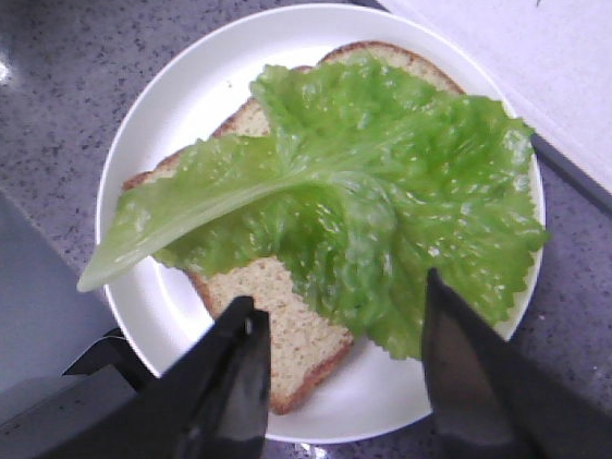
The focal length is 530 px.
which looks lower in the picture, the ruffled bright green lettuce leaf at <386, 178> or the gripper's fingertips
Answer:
the gripper's fingertips
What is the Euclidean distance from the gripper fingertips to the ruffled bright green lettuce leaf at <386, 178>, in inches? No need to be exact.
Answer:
4 inches
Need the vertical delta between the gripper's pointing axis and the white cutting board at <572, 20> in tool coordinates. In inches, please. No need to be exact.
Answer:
2 inches up
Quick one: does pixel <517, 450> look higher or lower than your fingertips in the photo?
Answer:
lower
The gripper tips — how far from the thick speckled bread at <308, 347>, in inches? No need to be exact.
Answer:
4 inches
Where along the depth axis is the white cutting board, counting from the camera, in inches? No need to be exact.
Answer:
10 inches
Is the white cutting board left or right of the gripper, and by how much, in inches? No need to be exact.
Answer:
4 inches to the right
